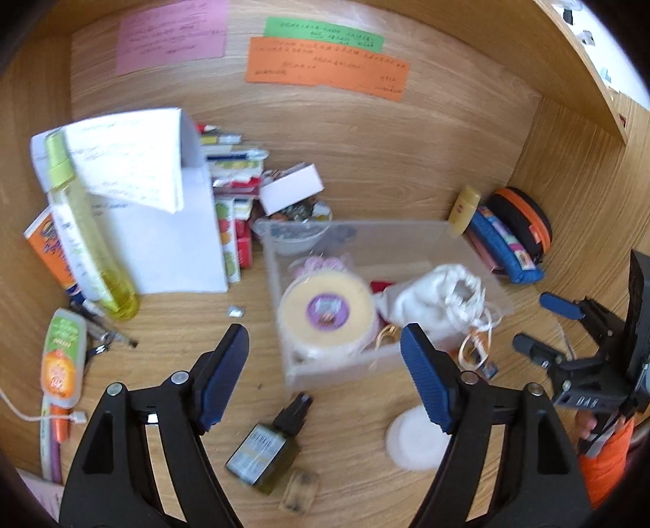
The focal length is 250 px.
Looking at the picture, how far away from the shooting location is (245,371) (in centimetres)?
21.5

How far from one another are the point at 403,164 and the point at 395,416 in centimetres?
34.9

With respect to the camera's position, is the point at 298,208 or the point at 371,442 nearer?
the point at 371,442

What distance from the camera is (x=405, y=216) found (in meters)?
0.436

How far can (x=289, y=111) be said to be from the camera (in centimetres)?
27.1

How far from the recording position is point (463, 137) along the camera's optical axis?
0.340 meters

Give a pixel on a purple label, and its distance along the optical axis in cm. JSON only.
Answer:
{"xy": [325, 308], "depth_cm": 16.9}

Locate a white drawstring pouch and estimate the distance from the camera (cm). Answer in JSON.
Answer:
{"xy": [430, 300], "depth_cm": 21.0}

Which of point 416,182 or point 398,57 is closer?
point 398,57

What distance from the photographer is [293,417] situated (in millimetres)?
166

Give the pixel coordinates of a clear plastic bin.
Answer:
(406, 240)

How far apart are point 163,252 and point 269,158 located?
18.3 cm

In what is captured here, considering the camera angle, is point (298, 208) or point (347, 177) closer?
point (298, 208)

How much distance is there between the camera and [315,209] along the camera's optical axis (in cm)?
31.7

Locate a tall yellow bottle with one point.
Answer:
[85, 235]

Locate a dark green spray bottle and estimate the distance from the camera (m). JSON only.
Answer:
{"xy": [264, 442], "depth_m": 0.138}

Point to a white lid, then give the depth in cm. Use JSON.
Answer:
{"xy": [414, 438], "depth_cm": 16.1}

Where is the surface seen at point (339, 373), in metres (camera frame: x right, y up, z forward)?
(0.012, -0.085, 0.181)

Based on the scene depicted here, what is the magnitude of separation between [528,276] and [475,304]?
0.234 metres

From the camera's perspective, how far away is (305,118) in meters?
0.283

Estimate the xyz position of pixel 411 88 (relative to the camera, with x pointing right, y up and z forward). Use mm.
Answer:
(122, 245, 272)

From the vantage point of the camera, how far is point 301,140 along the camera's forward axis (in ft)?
1.000

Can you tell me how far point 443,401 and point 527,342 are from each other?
152mm
